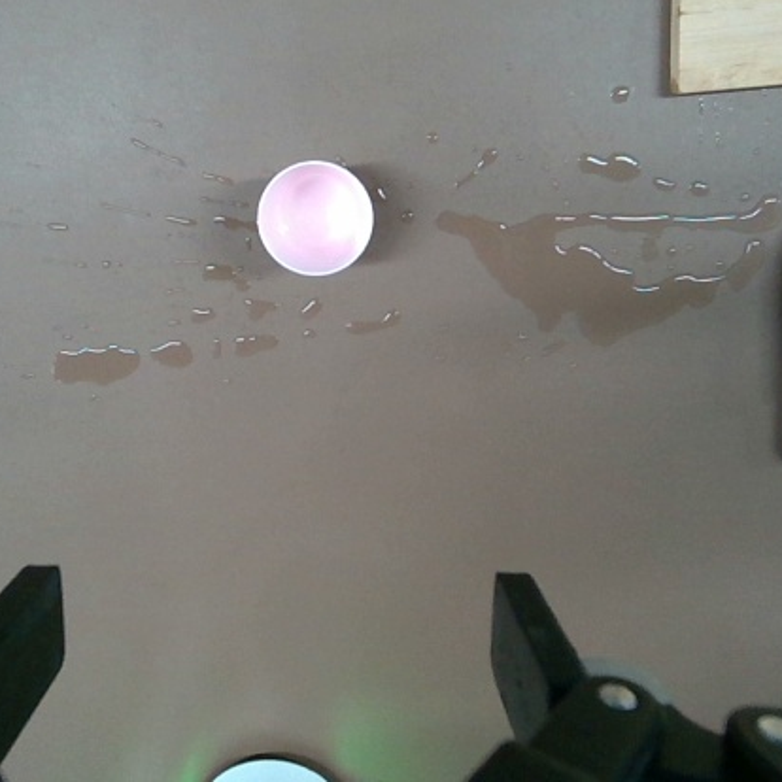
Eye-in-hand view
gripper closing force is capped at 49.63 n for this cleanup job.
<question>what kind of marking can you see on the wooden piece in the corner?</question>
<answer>it has a pale, natural wood grain.</answer>
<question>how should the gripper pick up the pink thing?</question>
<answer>gently by its sides, without squeezing hard</answer>
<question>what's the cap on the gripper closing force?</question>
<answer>49.63 n</answer>
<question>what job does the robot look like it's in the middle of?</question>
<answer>it's probably dealing with a liquid spill on the table, maybe to wipe it up or move the cup.</answer>
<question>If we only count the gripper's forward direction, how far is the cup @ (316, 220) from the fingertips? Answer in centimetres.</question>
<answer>The cup @ (316, 220): 40.3 cm.</answer>
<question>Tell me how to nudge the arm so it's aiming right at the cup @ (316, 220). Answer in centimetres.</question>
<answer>Roughly 0.3 cm right and 11.6 cm up.</answer>
